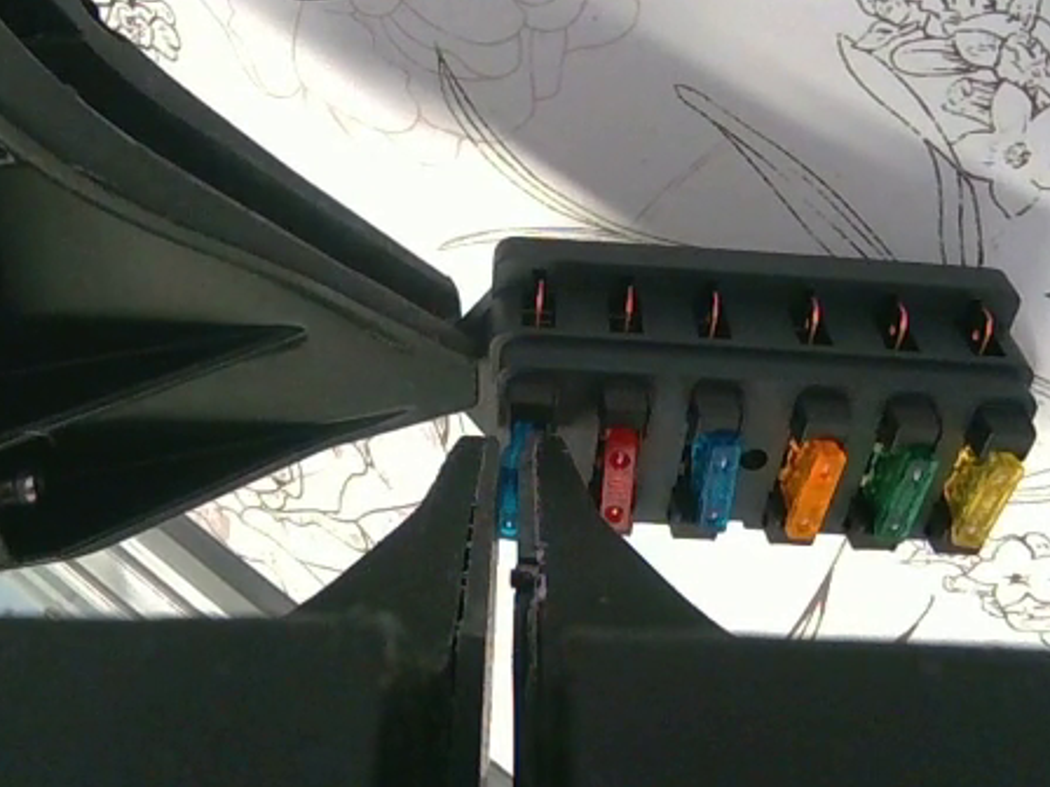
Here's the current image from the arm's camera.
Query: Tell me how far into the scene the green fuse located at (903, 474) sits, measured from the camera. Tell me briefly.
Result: Somewhere near 15.1cm.
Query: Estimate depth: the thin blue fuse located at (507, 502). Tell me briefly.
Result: 11.5cm from the camera.
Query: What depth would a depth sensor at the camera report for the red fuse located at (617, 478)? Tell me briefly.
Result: Approximately 15.1cm.
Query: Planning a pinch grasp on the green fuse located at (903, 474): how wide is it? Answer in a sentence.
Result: It measures about 1.1cm.
